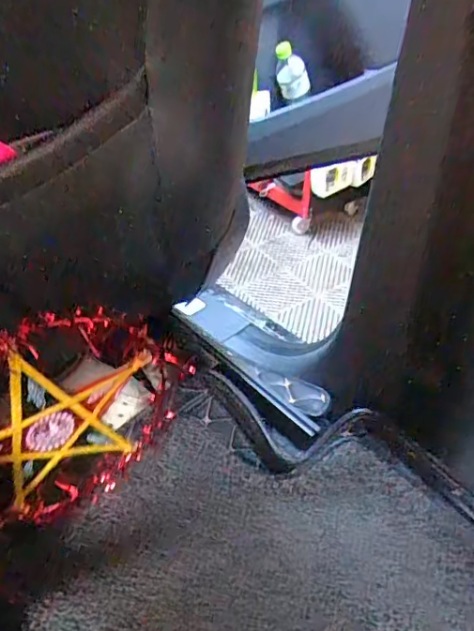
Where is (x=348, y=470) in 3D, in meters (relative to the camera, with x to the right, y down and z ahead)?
(0.131, 0.184, 0.615)

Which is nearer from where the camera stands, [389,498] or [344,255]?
[389,498]

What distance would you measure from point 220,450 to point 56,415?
24.8 cm

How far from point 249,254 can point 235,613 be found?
5.391ft

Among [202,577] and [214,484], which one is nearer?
[202,577]

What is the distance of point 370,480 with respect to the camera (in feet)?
2.02

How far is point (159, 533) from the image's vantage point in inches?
23.28

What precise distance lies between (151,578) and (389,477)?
29.8cm

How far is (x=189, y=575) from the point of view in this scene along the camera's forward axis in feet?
1.82

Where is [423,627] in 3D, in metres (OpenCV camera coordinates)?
(0.188, 0.316, 0.509)

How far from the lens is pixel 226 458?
64.9 cm

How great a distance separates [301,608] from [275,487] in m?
0.14

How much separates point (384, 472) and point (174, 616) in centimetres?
29.0

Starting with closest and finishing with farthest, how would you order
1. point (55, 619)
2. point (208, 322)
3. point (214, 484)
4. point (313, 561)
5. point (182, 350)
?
1. point (55, 619)
2. point (313, 561)
3. point (214, 484)
4. point (182, 350)
5. point (208, 322)

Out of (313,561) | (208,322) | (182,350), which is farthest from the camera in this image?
(208,322)

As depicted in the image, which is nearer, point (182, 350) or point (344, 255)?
point (182, 350)

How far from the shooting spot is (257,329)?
0.93m

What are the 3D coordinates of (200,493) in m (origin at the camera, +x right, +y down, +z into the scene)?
(-0.045, 0.218, 0.625)

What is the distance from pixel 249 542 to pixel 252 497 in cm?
5.5

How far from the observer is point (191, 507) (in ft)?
2.01

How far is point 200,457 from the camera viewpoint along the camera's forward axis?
25.59 inches

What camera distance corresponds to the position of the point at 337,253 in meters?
2.17

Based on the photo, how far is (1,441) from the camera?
44.1 cm
